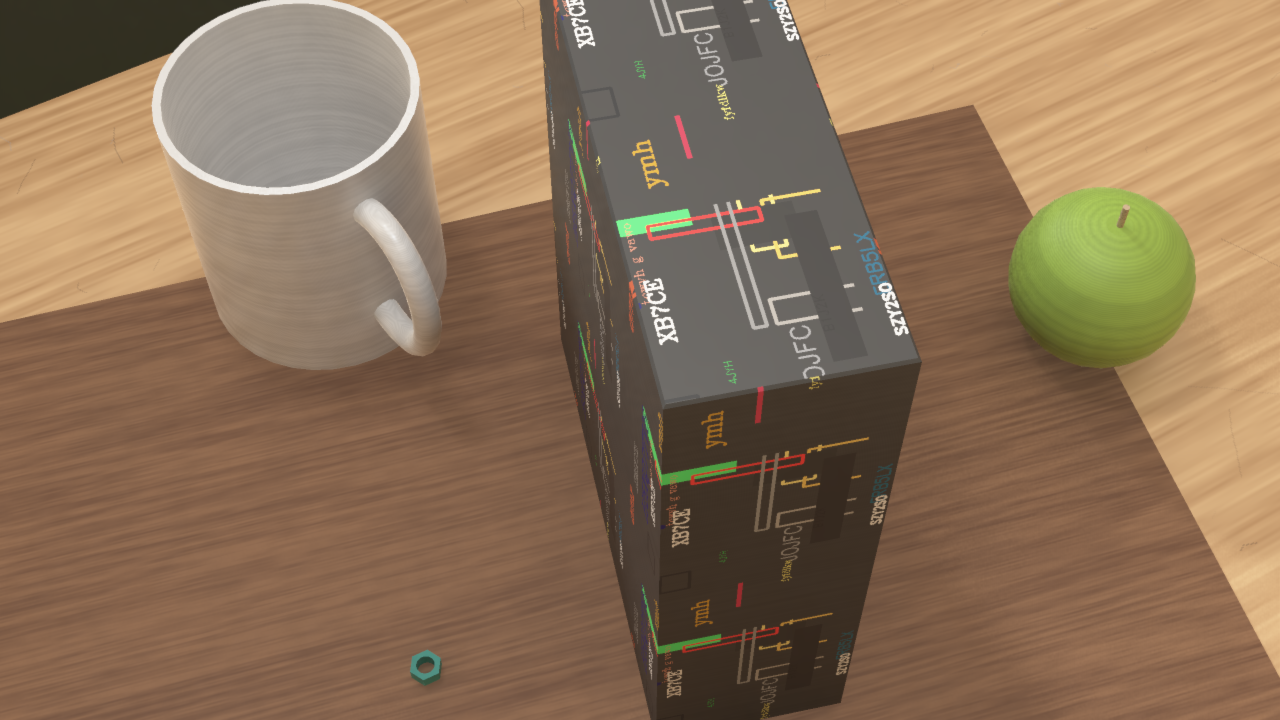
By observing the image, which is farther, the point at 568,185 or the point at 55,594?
the point at 55,594

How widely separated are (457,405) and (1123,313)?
0.797ft

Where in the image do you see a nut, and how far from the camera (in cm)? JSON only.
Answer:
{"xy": [422, 659], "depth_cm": 59.2}

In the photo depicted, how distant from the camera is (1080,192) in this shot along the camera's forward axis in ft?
2.103

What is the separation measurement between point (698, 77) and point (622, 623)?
8.45 inches

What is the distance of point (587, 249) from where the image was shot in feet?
1.687

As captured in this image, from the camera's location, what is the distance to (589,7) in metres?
0.483

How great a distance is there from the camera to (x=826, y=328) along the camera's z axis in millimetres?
422

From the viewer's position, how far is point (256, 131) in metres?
0.670

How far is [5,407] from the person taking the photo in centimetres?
65.2

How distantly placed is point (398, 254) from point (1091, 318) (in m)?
0.244

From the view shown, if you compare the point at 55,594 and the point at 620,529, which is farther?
the point at 55,594

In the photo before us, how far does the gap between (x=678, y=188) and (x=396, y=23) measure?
1.167 ft

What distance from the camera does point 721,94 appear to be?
0.465 metres

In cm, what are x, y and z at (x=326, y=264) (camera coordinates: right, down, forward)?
(-10.9, -3.3, 61.0)

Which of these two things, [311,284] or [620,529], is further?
[311,284]

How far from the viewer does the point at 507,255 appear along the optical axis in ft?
2.271

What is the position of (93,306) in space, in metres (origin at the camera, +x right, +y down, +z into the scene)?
(-0.211, -0.021, 0.678)
